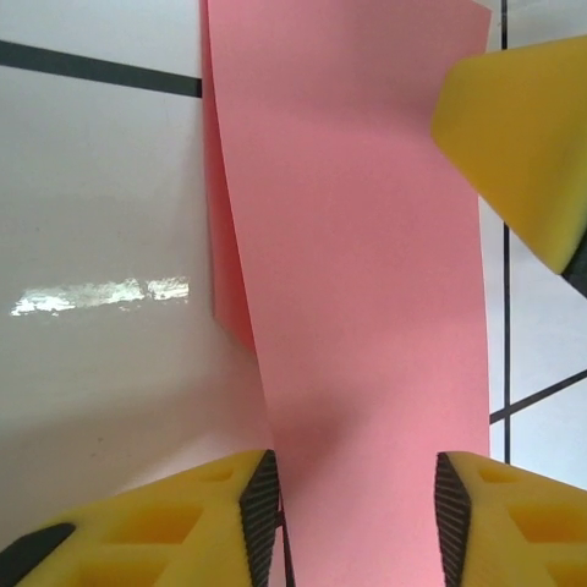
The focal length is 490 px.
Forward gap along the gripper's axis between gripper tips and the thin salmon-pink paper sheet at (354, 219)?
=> 2.2 inches.
